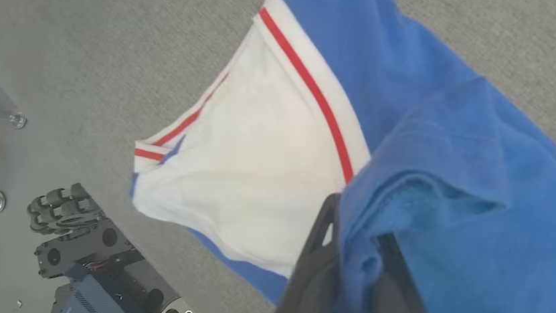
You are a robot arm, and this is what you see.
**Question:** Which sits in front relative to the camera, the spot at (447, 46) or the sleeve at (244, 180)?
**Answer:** The spot at (447, 46).

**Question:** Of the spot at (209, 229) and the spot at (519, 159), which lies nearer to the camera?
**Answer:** The spot at (519, 159).

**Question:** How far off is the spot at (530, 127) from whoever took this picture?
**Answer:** Around 13.4cm.

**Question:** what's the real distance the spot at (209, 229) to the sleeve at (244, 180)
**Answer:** Around 3.5cm.

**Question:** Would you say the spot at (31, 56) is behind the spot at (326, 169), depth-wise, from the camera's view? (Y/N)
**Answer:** Y.

